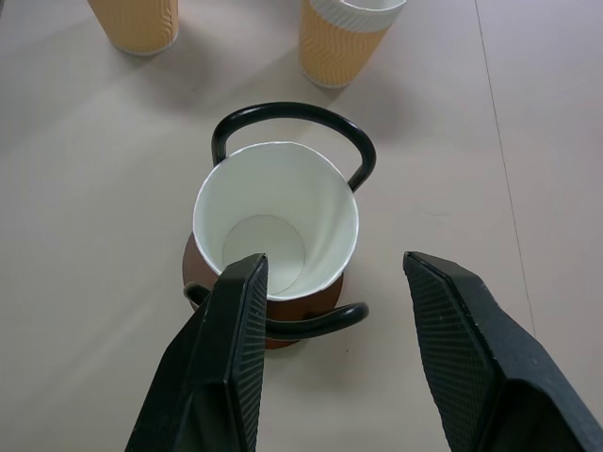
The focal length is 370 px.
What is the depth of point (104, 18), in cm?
24.6
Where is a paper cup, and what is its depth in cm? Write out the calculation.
Position in the image: (141, 27)
Opposite edges: (103, 27), (177, 27)
Size in pixels = 177 - 103 = 74 px
Actual size ~ 5.0 cm
Distance = focal length * actual size / size in pixels = 370 * 5.0 / 74 = 25.0 cm
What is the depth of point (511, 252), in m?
0.280
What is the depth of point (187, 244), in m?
0.233
